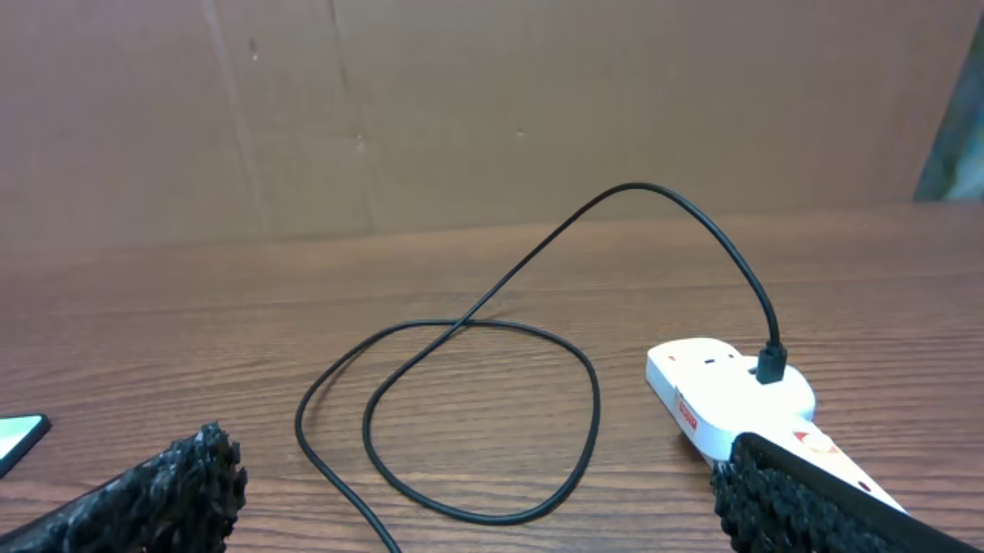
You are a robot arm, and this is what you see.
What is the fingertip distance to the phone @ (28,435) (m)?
0.427 metres

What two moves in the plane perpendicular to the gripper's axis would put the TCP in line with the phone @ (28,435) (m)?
left 0.331 metres; down 0.181 metres

